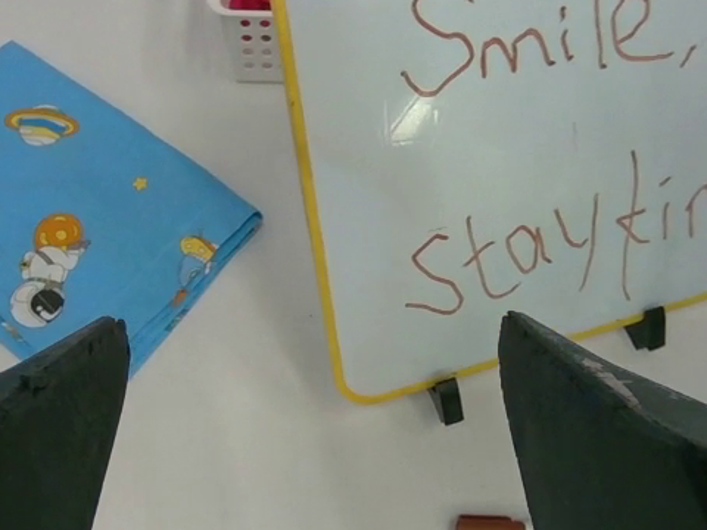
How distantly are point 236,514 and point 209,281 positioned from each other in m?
0.157

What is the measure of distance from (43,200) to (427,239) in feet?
0.960

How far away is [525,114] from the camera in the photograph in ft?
1.116

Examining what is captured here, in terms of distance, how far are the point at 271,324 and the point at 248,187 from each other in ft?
0.374

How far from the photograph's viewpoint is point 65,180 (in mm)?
468

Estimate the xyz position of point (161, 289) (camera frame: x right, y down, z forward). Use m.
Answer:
(-0.135, 0.017, 0.439)

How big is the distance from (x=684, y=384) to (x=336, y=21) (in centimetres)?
34.1

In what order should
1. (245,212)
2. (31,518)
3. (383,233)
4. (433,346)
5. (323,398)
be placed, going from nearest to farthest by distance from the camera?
(31,518) < (383,233) < (433,346) < (323,398) < (245,212)

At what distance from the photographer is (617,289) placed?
1.371 ft

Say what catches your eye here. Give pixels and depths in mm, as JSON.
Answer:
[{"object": "short reddish-brown stub", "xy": [491, 527], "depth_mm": 389}, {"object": "blue astronaut-print cloth", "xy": [39, 234], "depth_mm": 447}]

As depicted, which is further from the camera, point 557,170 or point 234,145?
point 234,145

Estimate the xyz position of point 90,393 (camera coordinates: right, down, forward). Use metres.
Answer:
(-0.051, 0.025, 0.120)

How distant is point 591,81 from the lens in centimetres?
34.5

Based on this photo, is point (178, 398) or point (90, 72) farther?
point (90, 72)

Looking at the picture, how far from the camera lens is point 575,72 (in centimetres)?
33.9

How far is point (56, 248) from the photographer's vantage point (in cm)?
44.4

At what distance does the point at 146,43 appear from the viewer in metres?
0.544

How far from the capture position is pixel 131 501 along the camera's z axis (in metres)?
0.383
